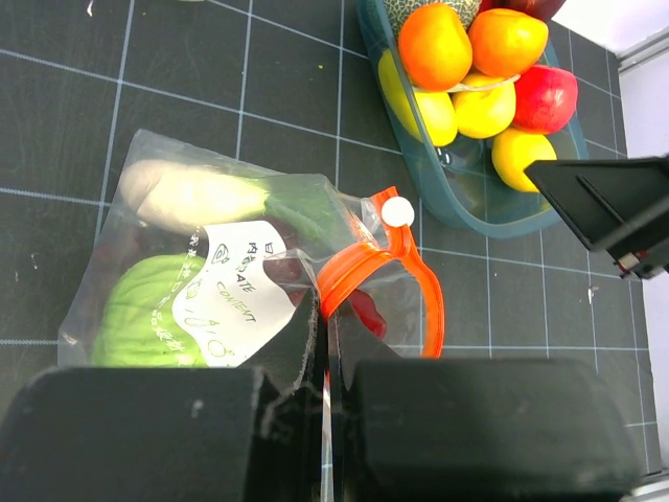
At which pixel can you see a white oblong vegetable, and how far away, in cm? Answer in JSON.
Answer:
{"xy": [199, 194], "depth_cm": 32.9}

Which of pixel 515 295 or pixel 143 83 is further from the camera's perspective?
pixel 515 295

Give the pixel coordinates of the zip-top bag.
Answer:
(209, 282)

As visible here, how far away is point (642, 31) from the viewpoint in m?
0.710

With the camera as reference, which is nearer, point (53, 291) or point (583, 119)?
point (53, 291)

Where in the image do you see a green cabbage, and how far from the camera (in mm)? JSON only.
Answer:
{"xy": [136, 314], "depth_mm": 256}

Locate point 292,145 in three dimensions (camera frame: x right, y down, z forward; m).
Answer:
(-0.043, -0.107, 0.409)

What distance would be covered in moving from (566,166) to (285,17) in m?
0.320

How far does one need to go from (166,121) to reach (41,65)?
97 mm

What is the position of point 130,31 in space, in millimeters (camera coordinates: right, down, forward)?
(-179, -192, 353)

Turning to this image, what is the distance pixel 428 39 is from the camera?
357mm

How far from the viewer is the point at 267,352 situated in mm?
91

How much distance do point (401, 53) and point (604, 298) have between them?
19.02 inches

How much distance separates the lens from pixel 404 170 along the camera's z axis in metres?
0.469

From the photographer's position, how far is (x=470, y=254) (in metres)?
0.496

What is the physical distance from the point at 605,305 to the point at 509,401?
69.8 centimetres

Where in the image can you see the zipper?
(350,274)

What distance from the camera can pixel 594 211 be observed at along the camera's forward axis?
25.8 cm

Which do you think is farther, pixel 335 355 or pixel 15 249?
pixel 15 249

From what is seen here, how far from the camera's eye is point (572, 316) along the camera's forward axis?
0.568 metres

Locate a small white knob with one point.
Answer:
(397, 211)

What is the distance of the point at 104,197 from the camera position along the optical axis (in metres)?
0.325
